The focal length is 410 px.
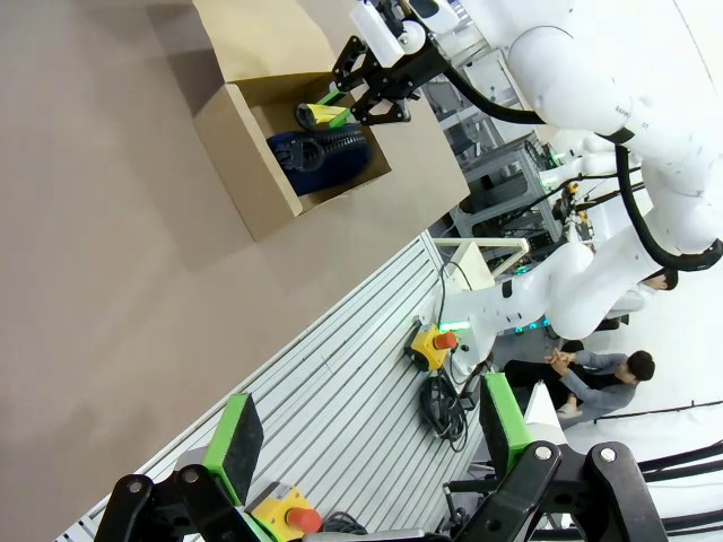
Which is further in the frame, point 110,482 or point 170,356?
point 170,356

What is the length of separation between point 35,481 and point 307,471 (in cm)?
45.6

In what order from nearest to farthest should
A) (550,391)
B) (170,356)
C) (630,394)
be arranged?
(170,356)
(630,394)
(550,391)

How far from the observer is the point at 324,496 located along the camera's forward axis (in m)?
0.639

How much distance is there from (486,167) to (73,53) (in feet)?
8.194

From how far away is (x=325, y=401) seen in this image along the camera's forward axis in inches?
27.53

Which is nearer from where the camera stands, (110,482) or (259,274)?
(110,482)

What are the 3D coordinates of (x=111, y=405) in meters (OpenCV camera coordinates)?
(-0.238, 0.122, 0.325)

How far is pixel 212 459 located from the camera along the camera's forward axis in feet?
0.325

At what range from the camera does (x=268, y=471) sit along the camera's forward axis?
1.894ft

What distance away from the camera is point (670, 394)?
2191 mm

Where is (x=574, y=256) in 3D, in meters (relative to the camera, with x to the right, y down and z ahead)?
(0.454, -0.044, 0.805)

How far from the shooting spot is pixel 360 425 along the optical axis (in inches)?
29.37

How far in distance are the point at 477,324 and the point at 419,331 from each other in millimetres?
145

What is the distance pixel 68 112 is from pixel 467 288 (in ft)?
3.528

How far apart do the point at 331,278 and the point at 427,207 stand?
0.354 metres

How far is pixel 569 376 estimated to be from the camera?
2.322m

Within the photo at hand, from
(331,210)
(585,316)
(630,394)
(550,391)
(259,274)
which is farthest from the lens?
(550,391)

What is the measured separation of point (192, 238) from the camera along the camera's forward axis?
44.0cm

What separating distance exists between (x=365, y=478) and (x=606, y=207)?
2.487 m

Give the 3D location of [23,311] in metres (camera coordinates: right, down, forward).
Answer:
(-0.308, 0.030, 0.280)

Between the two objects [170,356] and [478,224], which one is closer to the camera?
[170,356]

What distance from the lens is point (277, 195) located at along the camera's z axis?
1.494ft
